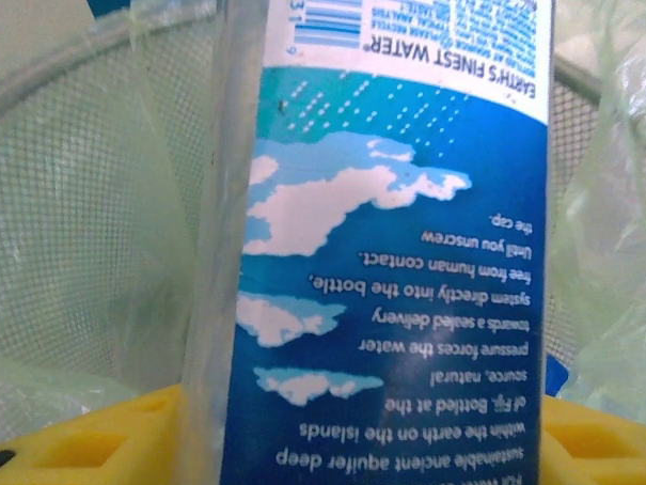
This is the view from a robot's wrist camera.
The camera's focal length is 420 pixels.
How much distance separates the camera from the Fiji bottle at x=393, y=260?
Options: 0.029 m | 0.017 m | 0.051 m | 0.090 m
0.051 m
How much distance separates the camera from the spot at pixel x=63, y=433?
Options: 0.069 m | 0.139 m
0.069 m
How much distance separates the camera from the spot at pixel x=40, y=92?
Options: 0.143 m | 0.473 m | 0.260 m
0.143 m
